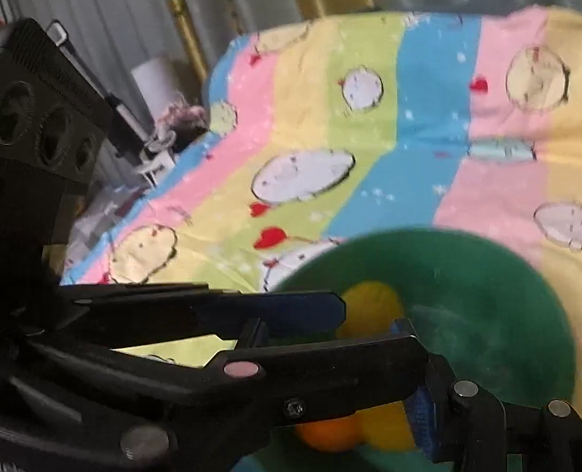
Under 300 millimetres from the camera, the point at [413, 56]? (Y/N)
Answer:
N
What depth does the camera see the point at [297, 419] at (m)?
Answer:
approximately 0.061 metres
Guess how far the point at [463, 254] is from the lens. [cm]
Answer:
approximately 21.2 centimetres
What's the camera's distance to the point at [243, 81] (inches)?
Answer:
approximately 24.5 inches
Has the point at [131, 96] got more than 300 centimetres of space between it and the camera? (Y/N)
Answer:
N
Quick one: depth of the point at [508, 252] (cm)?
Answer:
approximately 18.1 centimetres
